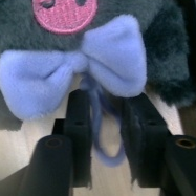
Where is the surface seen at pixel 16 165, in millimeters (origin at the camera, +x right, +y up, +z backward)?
(-46, -38, -126)

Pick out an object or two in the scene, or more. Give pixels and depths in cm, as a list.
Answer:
- lilac bow (116, 57): 7.7 cm

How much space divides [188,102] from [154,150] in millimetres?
38

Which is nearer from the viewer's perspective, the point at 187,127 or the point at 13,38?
the point at 13,38

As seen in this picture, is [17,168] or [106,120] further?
[17,168]

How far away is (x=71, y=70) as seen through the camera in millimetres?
81

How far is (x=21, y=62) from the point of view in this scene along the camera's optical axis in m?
0.074

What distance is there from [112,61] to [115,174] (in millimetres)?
70

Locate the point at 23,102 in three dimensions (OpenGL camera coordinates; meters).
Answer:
(-0.025, -0.001, -0.076)

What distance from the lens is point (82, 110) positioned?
82 mm

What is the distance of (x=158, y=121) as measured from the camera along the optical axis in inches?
2.99

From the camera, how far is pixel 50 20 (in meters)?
0.071

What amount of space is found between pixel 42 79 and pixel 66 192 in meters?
0.041

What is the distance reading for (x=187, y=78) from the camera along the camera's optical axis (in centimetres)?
10.0

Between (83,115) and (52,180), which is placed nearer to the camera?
(52,180)

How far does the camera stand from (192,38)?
0.334 ft

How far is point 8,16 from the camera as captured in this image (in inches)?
2.74

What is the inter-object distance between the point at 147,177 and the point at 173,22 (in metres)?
0.059
